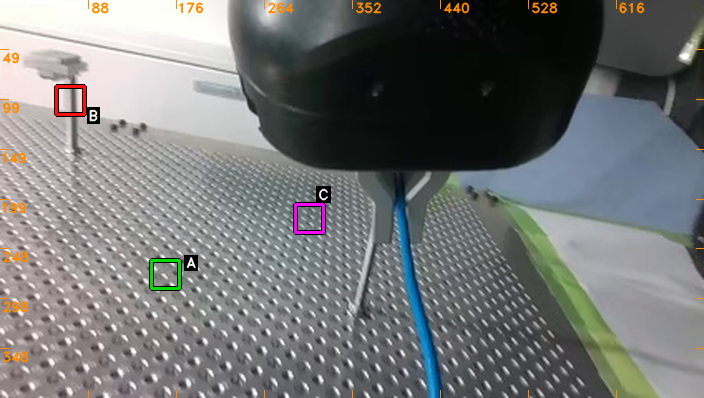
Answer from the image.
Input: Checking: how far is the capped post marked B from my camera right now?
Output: I'd estimate 57.4 cm.
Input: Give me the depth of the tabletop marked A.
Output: Close to 40.8 cm.
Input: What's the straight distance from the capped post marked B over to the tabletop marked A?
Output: Approximately 29.7 cm.
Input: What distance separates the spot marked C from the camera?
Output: About 56.9 cm.
